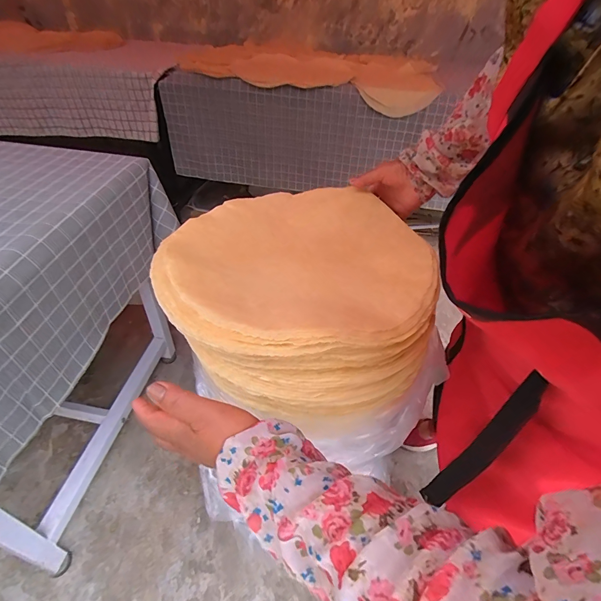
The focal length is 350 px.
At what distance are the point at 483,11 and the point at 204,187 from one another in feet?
5.560

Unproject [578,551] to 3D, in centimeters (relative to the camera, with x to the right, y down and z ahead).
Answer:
(12.1, 11.0, 15.3)

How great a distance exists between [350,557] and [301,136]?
152.6 centimetres

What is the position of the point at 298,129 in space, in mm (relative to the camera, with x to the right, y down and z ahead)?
(-7, -713, 1462)

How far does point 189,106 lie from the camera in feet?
4.773

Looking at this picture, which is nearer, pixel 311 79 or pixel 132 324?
pixel 132 324

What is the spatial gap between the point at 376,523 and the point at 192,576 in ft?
2.849

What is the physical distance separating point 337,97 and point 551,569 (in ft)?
5.017

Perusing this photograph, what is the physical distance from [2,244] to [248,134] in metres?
1.174

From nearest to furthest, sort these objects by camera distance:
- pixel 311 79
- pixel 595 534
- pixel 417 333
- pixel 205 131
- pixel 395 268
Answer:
pixel 595 534 → pixel 417 333 → pixel 395 268 → pixel 205 131 → pixel 311 79

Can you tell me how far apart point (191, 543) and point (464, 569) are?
92.1 centimetres

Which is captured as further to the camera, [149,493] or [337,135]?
[337,135]

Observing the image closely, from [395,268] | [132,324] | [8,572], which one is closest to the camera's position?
[395,268]

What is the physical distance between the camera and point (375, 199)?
59.0 cm

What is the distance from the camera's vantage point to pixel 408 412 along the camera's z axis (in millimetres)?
527

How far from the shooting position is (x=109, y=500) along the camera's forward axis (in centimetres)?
95.2

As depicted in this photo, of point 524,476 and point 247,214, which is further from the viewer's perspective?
point 247,214

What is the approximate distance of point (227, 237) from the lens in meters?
0.523

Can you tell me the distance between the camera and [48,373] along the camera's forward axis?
1.993ft

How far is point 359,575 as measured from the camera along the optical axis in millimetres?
201

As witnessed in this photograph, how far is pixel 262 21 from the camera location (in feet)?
6.236

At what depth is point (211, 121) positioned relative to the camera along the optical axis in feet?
4.861

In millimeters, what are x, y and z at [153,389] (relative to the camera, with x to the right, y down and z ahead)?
(-125, 76, 298)
